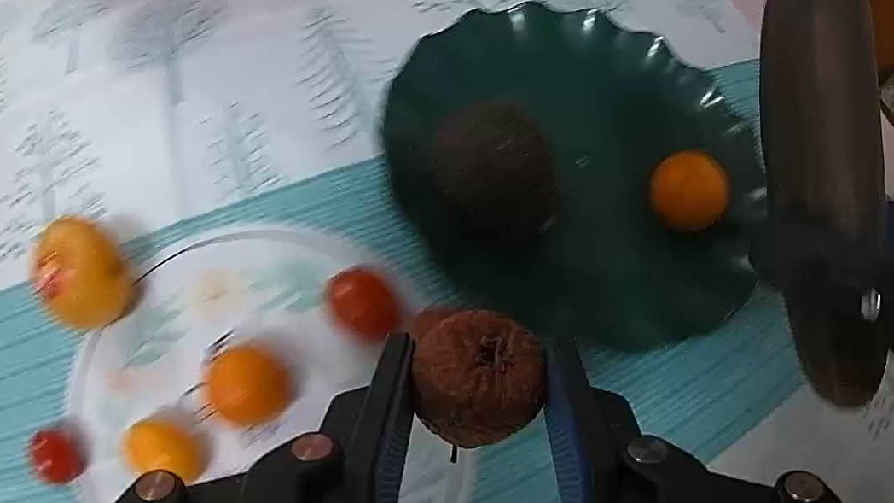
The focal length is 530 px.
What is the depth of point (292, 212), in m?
0.27
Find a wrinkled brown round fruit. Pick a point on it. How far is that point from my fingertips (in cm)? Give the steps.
Where the fingertips would meet: at (469, 354), depth: about 13.1 cm
Wrinkled brown round fruit: at (478, 376), depth: about 10.3 cm
Ahead = object depth - fingertip depth = 10.3 - 13.1 = -2.8 cm
Right of the fingertips: about 0.2 cm
Down from the fingertips: about -0.3 cm
Distance = sqrt(ahead^2 + right^2 + down^2) = sqrt((-2.8)^2 + 0.2^2 + (-0.3)^2) = 2.8 cm
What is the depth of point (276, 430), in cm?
21.2
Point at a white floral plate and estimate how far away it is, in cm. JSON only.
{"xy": [269, 254], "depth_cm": 25.4}
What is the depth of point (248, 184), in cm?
27.2
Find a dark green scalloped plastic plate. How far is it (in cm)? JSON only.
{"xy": [610, 84], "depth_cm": 33.9}
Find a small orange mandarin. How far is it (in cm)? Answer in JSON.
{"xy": [687, 190], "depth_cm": 26.9}
